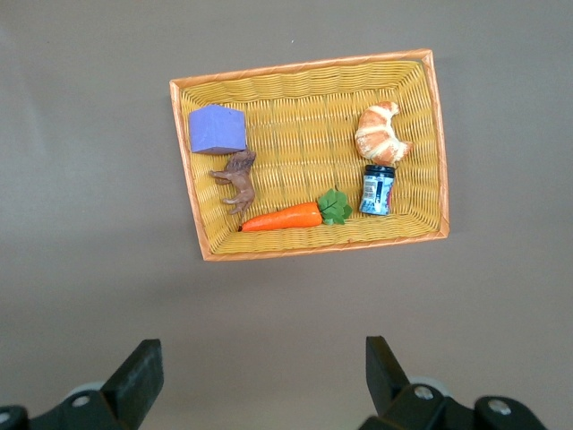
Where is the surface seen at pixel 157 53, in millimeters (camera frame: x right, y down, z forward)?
(-218, -271, 571)

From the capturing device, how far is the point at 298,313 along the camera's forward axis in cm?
61.2

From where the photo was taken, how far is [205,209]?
21.92 inches

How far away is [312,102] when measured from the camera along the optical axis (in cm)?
57.3

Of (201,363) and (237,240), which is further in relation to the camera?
(201,363)

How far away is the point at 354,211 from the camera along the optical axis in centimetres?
59.5

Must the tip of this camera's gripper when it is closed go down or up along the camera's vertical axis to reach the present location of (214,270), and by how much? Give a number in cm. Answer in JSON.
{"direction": "down", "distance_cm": 3.6}

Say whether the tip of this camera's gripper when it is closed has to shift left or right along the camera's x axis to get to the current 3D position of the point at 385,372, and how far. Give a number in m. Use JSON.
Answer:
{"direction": "right", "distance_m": 0.044}

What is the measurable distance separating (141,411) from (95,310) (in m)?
0.58

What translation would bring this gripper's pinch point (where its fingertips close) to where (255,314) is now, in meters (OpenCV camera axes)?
(-0.047, 0.115, 0.450)

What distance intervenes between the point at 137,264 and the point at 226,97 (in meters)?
0.33

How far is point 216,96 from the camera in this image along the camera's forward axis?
21.65 inches

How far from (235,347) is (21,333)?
1.294 feet

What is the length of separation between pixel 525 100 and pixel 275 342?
0.59 meters

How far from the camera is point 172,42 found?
1.865 feet

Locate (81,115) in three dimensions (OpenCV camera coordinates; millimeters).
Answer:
(-354, -173, 586)

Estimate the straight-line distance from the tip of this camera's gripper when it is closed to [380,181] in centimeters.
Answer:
42.7

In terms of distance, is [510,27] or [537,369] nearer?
[510,27]

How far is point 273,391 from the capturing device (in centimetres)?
62.9

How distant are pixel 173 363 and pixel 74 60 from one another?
552 mm

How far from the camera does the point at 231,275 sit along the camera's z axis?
1.995 feet

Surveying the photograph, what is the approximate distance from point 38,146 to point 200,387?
51.5 cm

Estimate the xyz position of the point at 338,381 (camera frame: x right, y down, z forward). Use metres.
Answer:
(0.091, 0.298, 0.624)

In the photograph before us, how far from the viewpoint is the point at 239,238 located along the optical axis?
58.0 centimetres

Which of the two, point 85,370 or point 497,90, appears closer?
point 497,90
